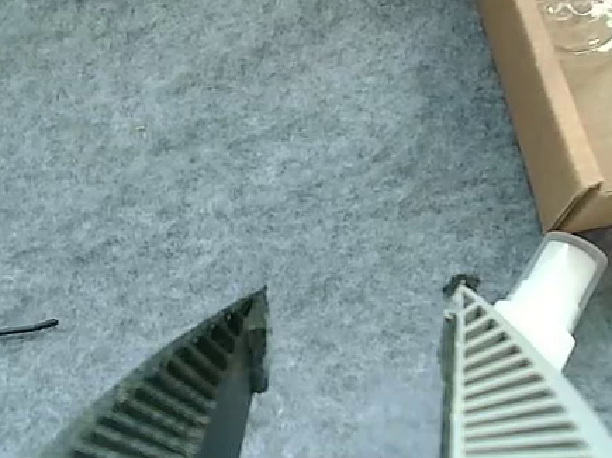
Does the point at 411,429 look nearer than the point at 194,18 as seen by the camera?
Yes

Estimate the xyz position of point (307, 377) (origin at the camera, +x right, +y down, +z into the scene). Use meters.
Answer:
(0.000, 0.043, 0.186)

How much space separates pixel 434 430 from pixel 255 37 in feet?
0.457

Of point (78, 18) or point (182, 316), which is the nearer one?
point (182, 316)

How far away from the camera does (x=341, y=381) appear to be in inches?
7.25

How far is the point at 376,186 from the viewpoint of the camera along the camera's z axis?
198 mm

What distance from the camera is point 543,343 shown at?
16.3 cm

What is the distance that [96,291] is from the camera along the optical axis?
0.664 feet

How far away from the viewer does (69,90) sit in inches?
8.83

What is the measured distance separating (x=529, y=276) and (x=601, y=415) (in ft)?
0.134

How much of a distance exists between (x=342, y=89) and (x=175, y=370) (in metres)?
0.130

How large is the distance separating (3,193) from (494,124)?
0.165 m

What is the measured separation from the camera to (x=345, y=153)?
203 mm

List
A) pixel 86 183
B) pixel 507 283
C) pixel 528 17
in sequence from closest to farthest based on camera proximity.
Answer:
1. pixel 528 17
2. pixel 507 283
3. pixel 86 183

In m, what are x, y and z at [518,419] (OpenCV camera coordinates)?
(0.030, 0.027, 0.092)

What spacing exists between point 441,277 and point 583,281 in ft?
0.124

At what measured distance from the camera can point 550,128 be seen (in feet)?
0.530

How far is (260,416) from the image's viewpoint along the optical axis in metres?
0.184

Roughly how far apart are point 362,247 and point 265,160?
43mm

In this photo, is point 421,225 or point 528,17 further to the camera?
point 421,225

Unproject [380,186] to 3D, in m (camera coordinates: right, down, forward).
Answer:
(0.023, -0.013, 0.198)

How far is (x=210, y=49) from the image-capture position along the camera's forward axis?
0.722ft

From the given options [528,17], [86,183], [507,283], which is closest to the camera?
[528,17]
